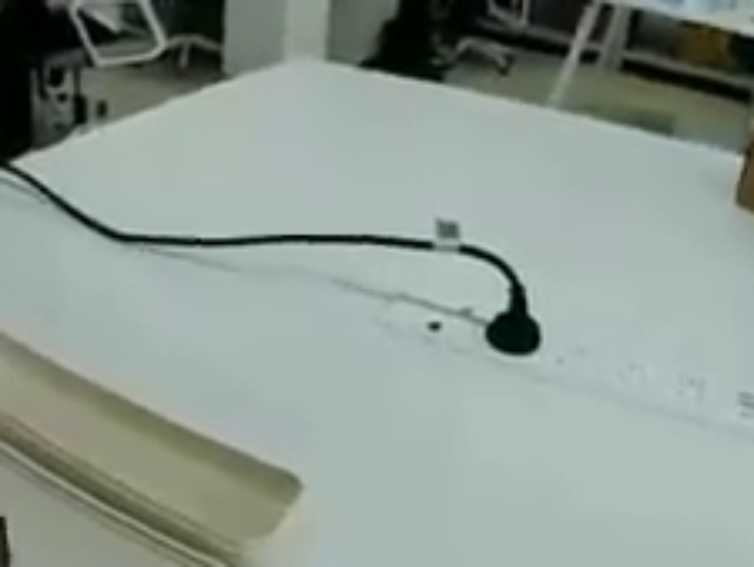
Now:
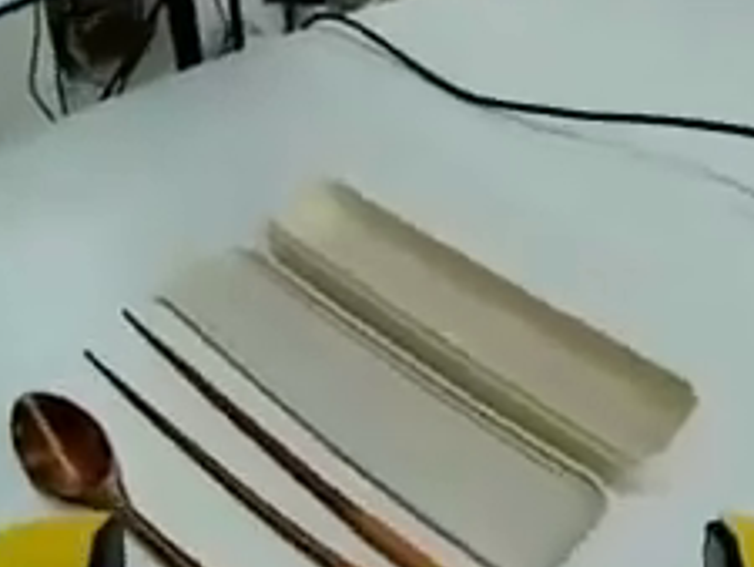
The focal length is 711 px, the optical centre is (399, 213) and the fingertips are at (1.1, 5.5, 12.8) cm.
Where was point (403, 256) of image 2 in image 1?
[45, 388]
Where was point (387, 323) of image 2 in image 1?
[34, 449]
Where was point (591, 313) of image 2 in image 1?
[208, 425]
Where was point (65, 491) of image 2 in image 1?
out of view
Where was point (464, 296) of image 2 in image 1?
[98, 420]
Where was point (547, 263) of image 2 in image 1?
[175, 383]
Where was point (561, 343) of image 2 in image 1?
[183, 454]
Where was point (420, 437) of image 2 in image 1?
[70, 546]
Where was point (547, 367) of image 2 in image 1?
[172, 476]
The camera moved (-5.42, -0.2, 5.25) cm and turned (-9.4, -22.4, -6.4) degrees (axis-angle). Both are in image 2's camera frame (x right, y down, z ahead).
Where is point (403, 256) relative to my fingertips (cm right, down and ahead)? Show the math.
Match in image 1: (45, 388)
Lens distortion: too large to triangulate
Depth ≈ 36.3 cm
Right of the camera = (x - centre x) × depth / focal length = (403 - 399) × 36.3 / 711 = 0.2 cm
Down from the camera = (y - centre y) × depth / focal length = (256 - 213) × 36.3 / 711 = 2.2 cm
From the fingertips = (right, down, depth) - fingertips = (0.2, 2.2, 36.3) - (1.1, 5.5, 12.8) = (-0.9, -3.3, 23.5) cm
Between the fingers? no
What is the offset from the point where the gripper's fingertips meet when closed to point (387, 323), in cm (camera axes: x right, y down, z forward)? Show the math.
Match in image 1: (34, 449)
Lens distortion: too large to triangulate
Depth ≈ 33.4 cm
Right of the camera = (x - centre x) × depth / focal length = (387 - 399) × 33.4 / 711 = -0.6 cm
Down from the camera = (y - centre y) × depth / focal length = (323 - 213) × 33.4 / 711 = 5.2 cm
From the fingertips = (right, down, depth) - fingertips = (-0.6, 5.2, 33.4) - (1.1, 5.5, 12.8) = (-1.7, -0.3, 20.6) cm
Between the fingers? no
